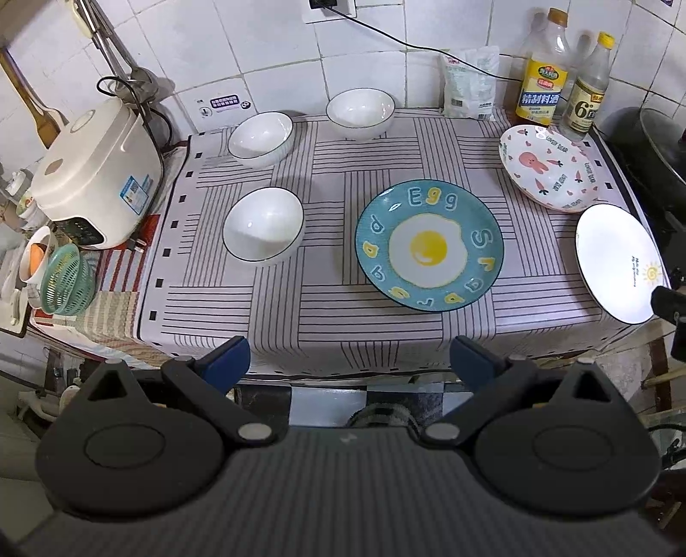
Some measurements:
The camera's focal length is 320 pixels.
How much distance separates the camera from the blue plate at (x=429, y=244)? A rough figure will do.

It's about 0.44 meters away.

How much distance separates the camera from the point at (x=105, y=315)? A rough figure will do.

It's about 0.48 meters away.

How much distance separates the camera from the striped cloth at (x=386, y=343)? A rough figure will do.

It's about 0.41 meters away.

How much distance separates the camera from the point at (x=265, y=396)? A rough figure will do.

It's about 1.05 meters away.

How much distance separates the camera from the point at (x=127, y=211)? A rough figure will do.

It's about 0.46 meters away.

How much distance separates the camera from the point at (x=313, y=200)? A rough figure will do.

It's about 0.50 meters away.

